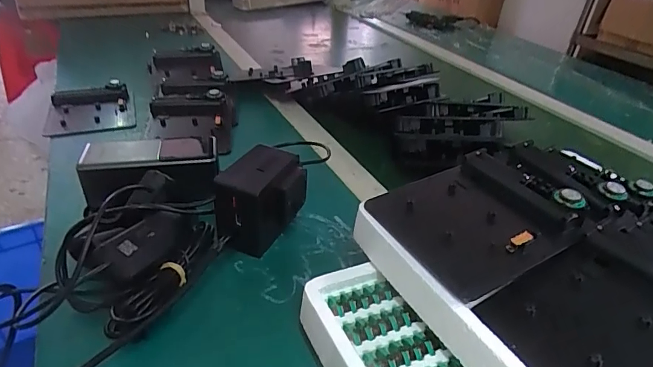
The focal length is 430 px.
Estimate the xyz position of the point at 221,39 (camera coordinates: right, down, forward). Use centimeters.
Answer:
(-25.8, -35.2, 105.2)

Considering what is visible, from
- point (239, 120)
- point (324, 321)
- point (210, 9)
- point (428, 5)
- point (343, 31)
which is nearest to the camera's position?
point (324, 321)

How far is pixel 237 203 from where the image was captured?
1.161 feet

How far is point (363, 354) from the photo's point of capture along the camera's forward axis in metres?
0.27

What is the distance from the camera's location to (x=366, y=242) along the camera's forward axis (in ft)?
1.07

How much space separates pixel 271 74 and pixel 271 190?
0.40m

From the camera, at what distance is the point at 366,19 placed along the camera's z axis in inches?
51.93

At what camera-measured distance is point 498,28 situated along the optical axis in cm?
249.5

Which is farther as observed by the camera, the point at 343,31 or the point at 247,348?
the point at 343,31

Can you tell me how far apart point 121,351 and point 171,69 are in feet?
1.70

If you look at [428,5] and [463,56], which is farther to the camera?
[428,5]

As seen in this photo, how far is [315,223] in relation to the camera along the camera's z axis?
43.0cm

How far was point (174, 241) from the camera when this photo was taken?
353 millimetres

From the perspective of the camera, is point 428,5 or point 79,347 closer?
point 79,347

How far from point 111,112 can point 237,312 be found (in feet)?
1.37

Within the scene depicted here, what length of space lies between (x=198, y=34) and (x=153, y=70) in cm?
35.4

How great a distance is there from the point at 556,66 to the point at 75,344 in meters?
2.13

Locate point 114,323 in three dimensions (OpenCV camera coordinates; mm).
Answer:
(-150, 99, 303)

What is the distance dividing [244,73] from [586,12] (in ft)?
5.67

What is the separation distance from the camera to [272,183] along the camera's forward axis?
0.36 metres

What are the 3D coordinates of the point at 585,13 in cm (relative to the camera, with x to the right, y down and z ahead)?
(111.3, -73.0, 184.8)

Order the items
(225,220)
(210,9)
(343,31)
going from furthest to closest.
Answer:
(210,9)
(343,31)
(225,220)

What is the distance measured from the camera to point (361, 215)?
0.33 meters
